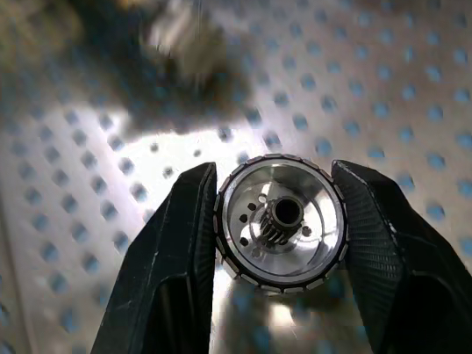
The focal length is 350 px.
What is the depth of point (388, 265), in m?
0.065
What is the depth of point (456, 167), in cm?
12.7
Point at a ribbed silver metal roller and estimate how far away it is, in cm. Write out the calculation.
Location: (280, 224)
Edges: (280, 155), (280, 292)
Apparent span = 292 - 155 = 137 px
Actual span ~ 3.6 cm
Depth = focal length * actual span / apparent span = 350 * 3.6 / 137 = 9.2 cm
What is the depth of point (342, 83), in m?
0.152
